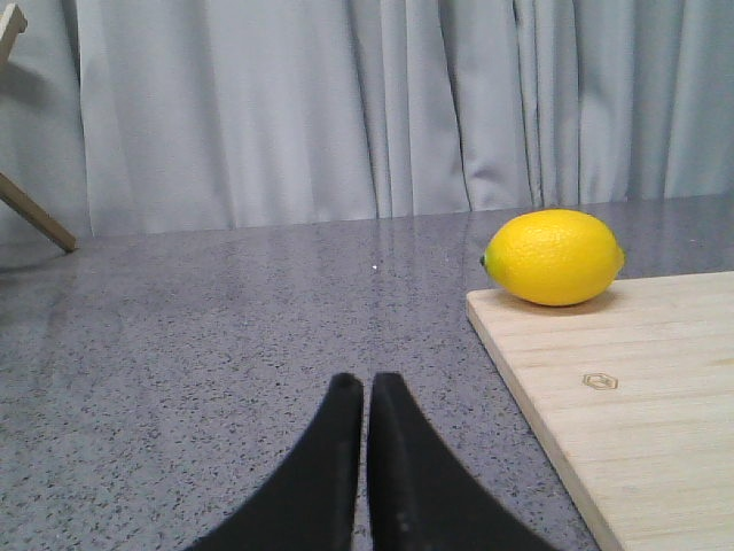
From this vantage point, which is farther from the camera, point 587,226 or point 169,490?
point 587,226

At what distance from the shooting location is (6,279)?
0.592 meters

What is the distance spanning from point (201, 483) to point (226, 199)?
514 millimetres

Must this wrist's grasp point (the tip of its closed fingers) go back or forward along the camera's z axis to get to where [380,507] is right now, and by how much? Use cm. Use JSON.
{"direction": "back", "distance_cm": 2.5}

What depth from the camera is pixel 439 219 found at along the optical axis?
2.341 feet

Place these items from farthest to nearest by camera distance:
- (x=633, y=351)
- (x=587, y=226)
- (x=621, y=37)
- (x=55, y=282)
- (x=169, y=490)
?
(x=621, y=37), (x=55, y=282), (x=587, y=226), (x=633, y=351), (x=169, y=490)

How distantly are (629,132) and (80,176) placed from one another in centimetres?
69.2

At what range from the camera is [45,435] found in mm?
314

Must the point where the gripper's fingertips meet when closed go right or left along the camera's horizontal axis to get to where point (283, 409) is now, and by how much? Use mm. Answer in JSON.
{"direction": "left", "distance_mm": 47}

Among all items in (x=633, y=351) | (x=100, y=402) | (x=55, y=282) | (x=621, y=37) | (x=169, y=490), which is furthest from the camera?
(x=621, y=37)

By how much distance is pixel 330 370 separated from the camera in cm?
36.1

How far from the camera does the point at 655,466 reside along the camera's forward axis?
230mm

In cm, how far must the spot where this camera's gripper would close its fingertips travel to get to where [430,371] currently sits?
24.2

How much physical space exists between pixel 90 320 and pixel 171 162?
296 millimetres

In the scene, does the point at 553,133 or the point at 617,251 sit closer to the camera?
the point at 617,251

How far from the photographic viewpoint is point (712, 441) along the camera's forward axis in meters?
0.243

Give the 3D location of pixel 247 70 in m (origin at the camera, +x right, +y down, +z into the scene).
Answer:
(-0.147, -0.222, 0.694)

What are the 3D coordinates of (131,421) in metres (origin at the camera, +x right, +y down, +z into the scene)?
(-0.133, 0.095, 0.321)

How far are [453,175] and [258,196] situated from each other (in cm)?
25.6

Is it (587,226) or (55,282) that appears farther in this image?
(55,282)

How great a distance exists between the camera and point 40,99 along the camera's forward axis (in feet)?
2.233

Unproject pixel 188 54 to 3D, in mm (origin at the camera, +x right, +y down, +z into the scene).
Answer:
(-213, -235, 677)

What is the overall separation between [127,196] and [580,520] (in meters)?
0.651

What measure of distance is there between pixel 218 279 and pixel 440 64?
0.375 metres

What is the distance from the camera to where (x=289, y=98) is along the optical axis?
702 mm

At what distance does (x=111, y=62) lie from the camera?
2.191 feet

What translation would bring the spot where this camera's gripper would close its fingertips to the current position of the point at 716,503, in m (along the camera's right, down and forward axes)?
(0.129, 0.059, 0.093)
